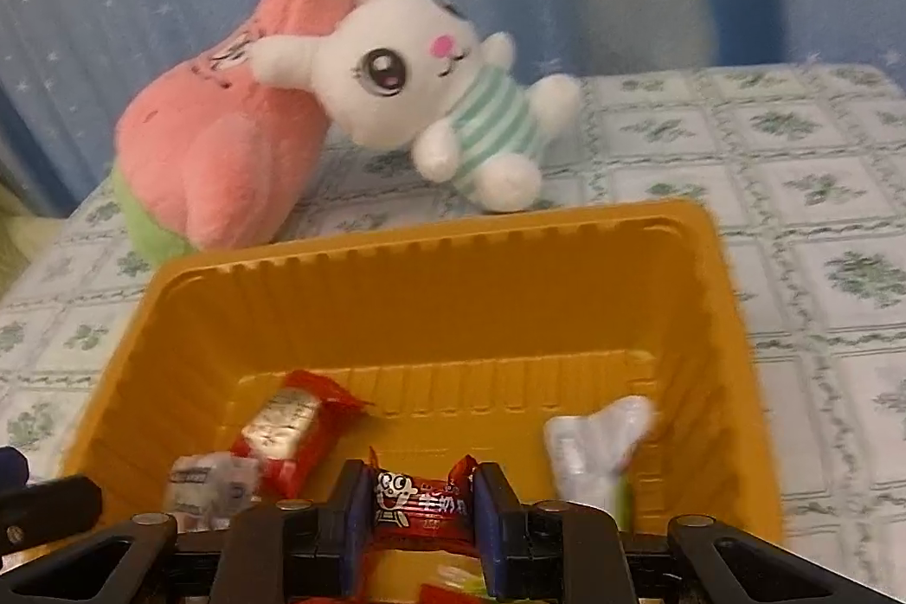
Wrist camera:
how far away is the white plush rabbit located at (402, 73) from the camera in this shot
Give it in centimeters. 35.2 cm
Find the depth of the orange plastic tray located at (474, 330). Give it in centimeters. 30.5 cm
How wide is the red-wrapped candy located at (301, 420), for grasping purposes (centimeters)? 3.6 cm
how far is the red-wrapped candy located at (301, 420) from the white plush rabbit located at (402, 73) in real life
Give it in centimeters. 20.4 cm
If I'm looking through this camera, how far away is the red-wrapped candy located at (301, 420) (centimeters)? 27.7 cm
